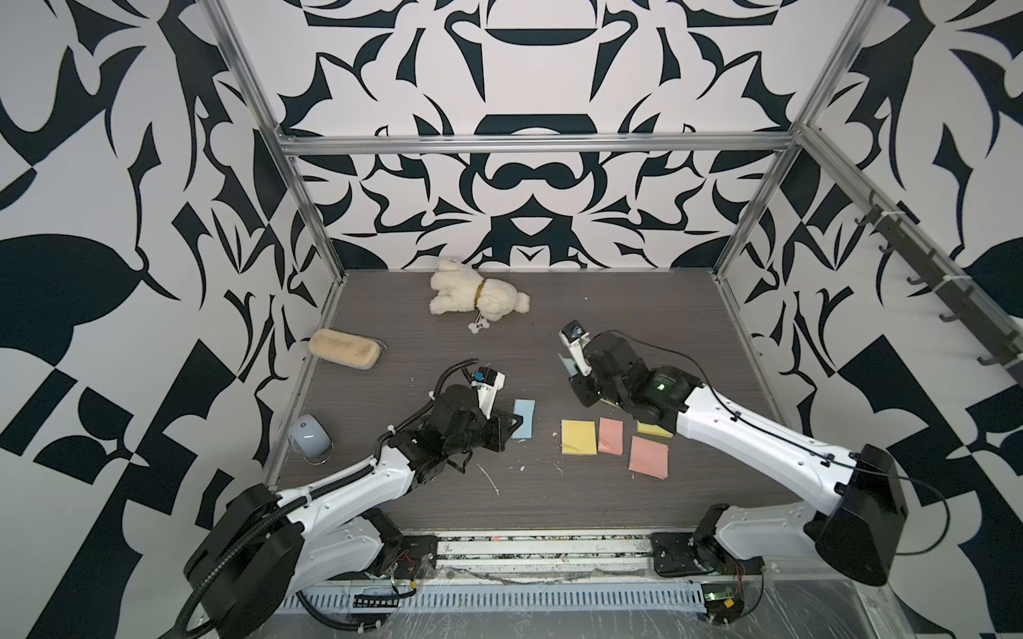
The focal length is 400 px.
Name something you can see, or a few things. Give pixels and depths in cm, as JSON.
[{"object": "large pink memo pad", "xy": [646, 456], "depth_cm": 86.6}, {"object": "yellow memo pad", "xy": [576, 437], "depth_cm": 90.3}, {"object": "beige oval sponge", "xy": [337, 346], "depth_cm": 99.7}, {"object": "cream plush teddy bear", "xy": [455, 284], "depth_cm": 105.4}]
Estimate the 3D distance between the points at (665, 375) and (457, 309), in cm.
63.9
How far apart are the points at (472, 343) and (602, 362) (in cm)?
53.7
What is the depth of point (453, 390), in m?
0.659
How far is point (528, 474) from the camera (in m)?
0.855
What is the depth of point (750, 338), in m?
1.135
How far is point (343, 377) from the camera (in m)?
1.009
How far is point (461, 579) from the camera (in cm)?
73.2
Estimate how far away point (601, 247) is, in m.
1.219
